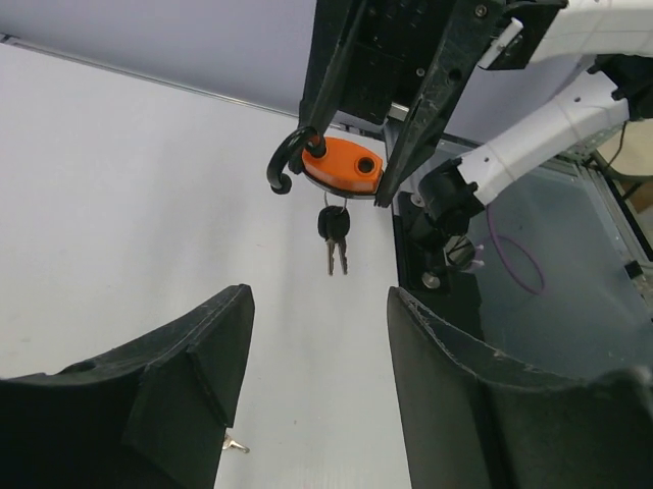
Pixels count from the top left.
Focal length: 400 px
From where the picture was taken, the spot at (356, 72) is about 10 inches away.
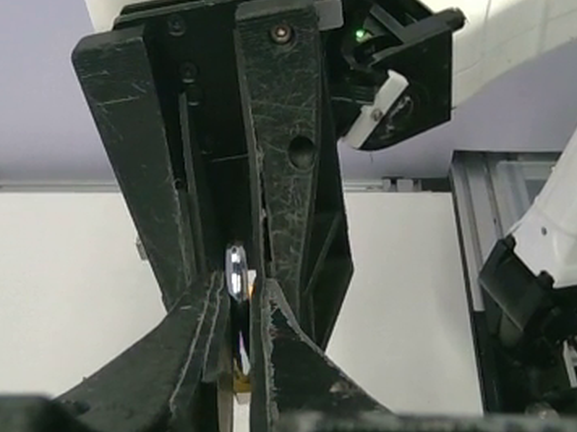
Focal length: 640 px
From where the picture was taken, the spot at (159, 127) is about 7 inches away.
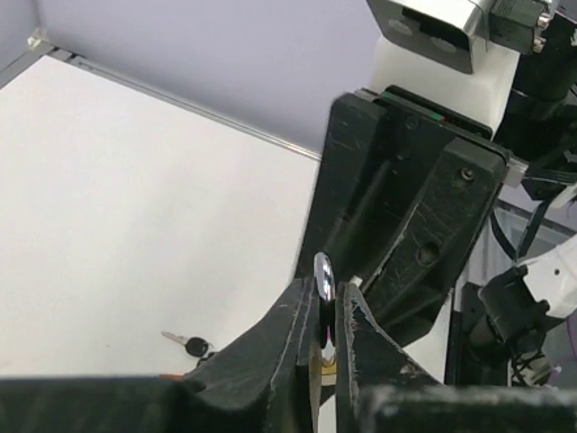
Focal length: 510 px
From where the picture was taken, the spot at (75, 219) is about 26 inches away.
